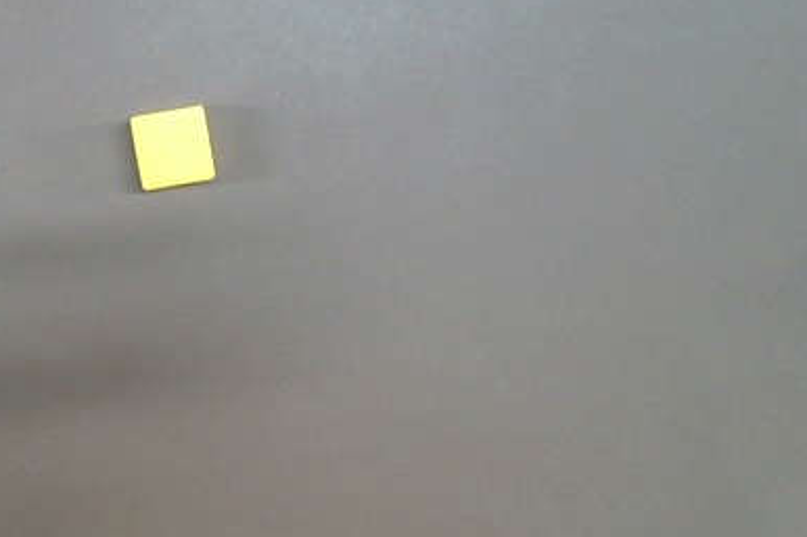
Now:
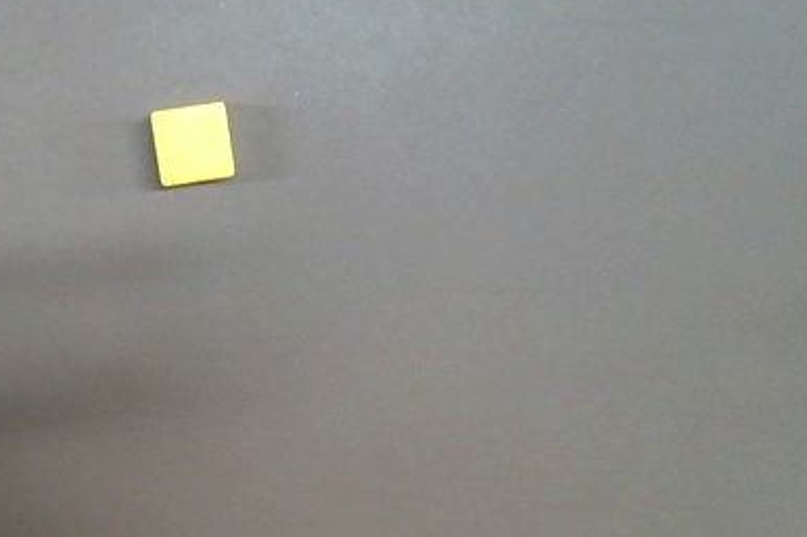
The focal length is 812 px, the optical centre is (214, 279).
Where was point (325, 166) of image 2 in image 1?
[306, 165]
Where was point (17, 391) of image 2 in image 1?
[8, 393]
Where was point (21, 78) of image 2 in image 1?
[3, 84]
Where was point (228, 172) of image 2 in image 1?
[209, 174]
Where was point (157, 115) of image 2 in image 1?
[137, 120]
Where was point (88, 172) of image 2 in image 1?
[72, 176]
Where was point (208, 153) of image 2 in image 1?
[188, 157]
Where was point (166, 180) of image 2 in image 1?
[147, 184]
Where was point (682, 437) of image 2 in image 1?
[666, 426]
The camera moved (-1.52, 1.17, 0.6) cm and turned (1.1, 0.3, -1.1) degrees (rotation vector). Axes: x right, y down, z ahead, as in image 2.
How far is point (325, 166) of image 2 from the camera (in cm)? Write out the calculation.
Match in image 1: (306, 165)
Lens distortion: small
Corrected for the turn = (306, 165) rotated by (-1.1, -0.3, 1.1) degrees = (303, 183)
Shift in x = 303 − 325 = -22 px
Pixels from centre = 303 − 214 = 89 px
Depth = (focal length × move right − pixels from centre × move ahead) ÷ shift = (812 × (-1.52) − 89 × 0.6) ÷ (-22) = (-1234.24 − 53.4) ÷ (-22) = -1287.64 ÷ (-22) = 58.5 cm
